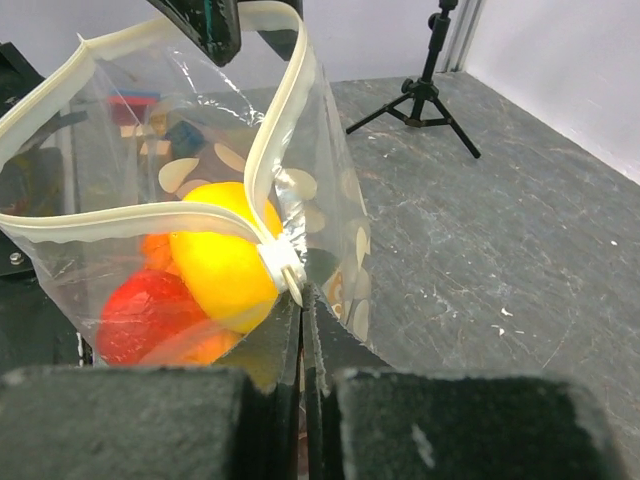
depth at the surface at (x=449, y=365) ... 36 cm
sensor-to-surface at (x=560, y=155) distance ... 64 cm
distance from the surface at (x=505, y=125) to the surface at (x=449, y=365) ... 48 cm
the surface at (x=558, y=403) depth from viewpoint ... 3 cm
